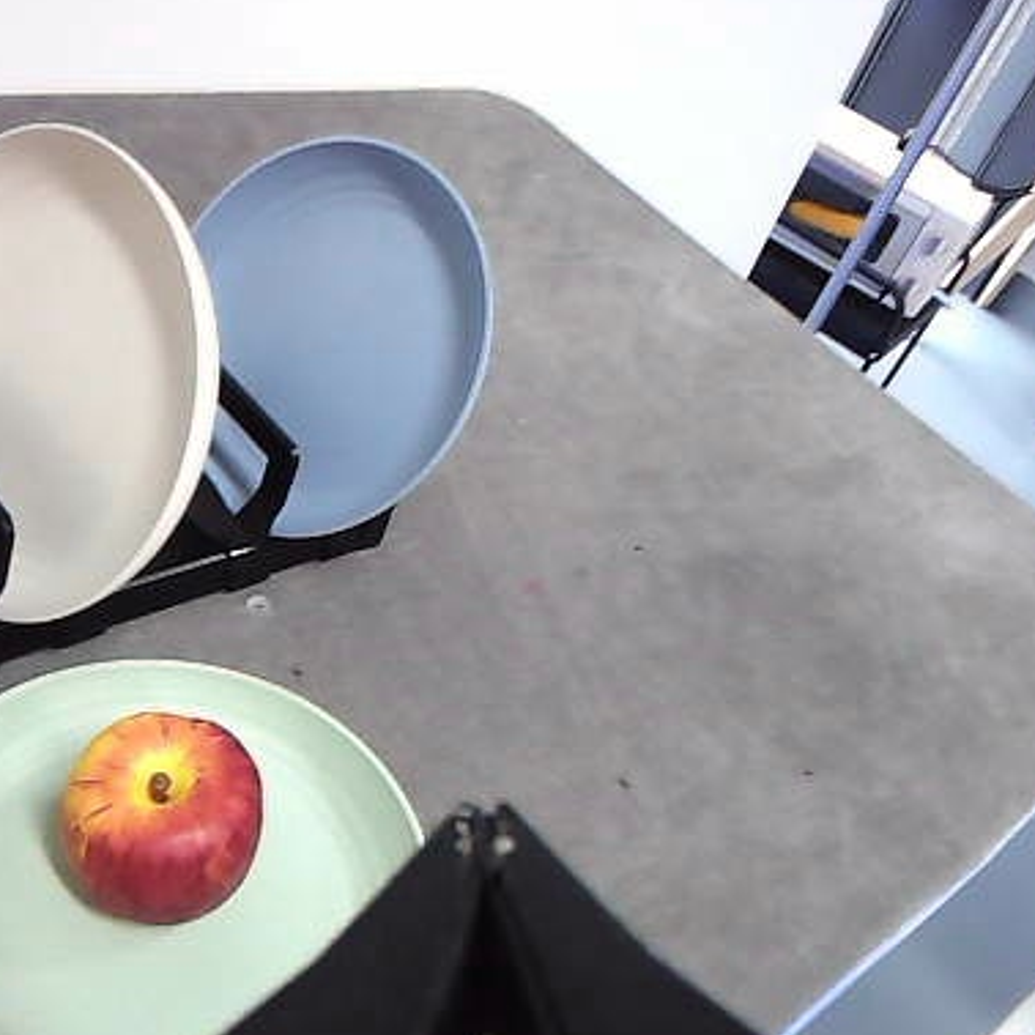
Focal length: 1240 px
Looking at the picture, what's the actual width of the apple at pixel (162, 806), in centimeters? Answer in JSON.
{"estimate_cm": 7.0}
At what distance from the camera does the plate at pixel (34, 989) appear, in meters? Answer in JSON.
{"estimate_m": 0.434}
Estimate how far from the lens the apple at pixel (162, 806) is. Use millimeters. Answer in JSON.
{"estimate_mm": 441}
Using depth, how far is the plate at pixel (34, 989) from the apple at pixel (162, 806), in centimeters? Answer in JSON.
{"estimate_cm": 7.6}
